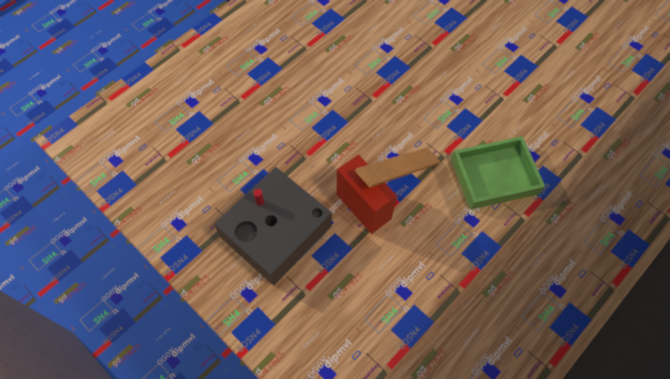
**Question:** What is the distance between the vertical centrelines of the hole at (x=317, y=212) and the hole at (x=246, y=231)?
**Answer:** 5.3 in

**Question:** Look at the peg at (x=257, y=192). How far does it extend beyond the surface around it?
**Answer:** 1.6 in

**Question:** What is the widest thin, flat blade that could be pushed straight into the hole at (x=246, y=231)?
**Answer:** 1.6 in

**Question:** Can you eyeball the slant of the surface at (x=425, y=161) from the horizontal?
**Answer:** 35 deg

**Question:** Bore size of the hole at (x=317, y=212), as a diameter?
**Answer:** 0.8 in

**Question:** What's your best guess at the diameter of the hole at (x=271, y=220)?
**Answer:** 0.9 in

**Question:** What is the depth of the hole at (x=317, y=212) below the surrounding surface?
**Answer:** 0.6 in

